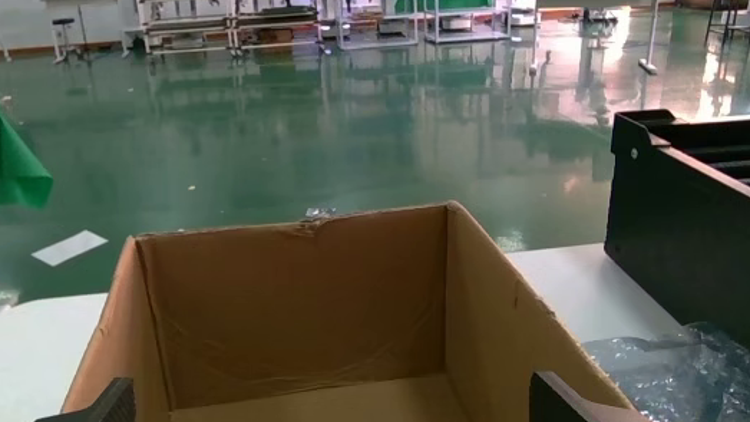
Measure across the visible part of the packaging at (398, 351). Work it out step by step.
True size ≈ 24.6 cm
Endpoints: (85, 353), (581, 350)
Size in the image = √((581 - 85)² + (353 - 350)²) = 496 px
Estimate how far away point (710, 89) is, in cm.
412.8
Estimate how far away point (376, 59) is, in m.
6.08
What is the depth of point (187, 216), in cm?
276.7
